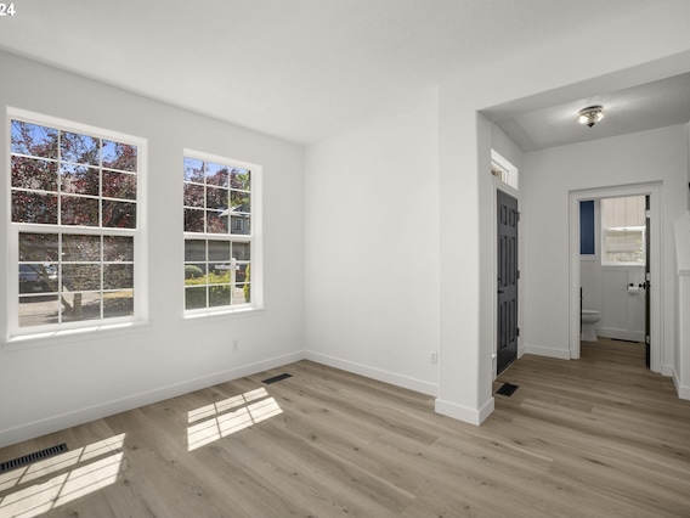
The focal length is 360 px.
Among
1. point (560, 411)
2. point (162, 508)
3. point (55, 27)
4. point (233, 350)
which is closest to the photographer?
point (162, 508)

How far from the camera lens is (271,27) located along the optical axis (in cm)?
237

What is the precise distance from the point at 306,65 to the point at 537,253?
392cm

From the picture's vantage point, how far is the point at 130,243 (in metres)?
3.39

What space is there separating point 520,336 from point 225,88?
4.67 meters

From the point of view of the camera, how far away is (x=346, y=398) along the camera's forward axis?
349 centimetres

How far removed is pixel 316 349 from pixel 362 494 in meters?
2.66

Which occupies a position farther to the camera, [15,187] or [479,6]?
[15,187]

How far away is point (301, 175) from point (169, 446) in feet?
11.1

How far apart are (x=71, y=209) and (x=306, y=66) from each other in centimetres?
229

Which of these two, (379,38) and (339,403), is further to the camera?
(339,403)

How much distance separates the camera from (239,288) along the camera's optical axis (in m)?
4.26

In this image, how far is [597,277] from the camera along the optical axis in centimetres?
617

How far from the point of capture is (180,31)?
2.41 meters

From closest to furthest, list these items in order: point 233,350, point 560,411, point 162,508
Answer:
1. point 162,508
2. point 560,411
3. point 233,350

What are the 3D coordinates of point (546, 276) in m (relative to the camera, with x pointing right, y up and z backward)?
(2.73, -0.24, -4.89)

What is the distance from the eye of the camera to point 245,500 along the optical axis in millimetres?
2044

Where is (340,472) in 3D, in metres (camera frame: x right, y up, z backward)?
(-0.03, -1.35, -2.30)

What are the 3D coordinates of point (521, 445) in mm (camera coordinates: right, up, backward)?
(1265, -1332, -2577)

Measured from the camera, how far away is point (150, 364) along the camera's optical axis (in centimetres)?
338

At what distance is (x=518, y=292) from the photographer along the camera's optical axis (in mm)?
4867

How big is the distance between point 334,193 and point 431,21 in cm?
240

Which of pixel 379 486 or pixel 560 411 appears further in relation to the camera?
pixel 560 411
